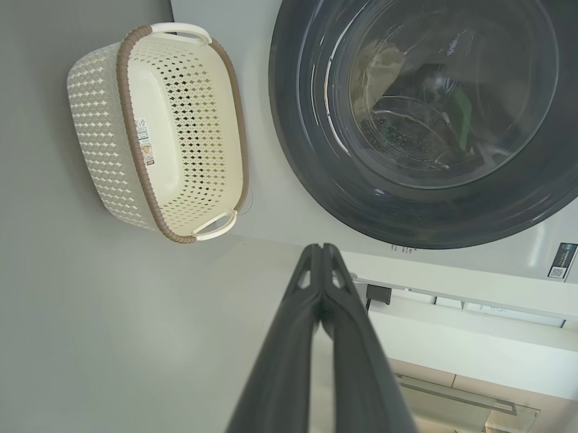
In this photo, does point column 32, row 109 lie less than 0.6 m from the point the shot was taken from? yes
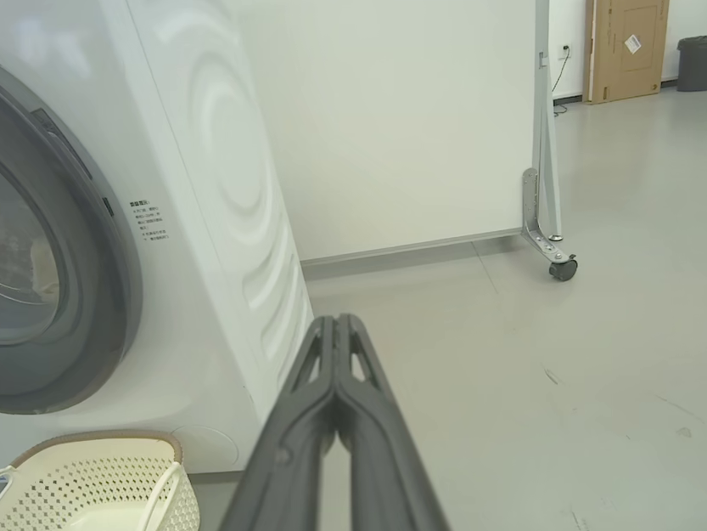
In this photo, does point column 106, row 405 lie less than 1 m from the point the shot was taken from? yes
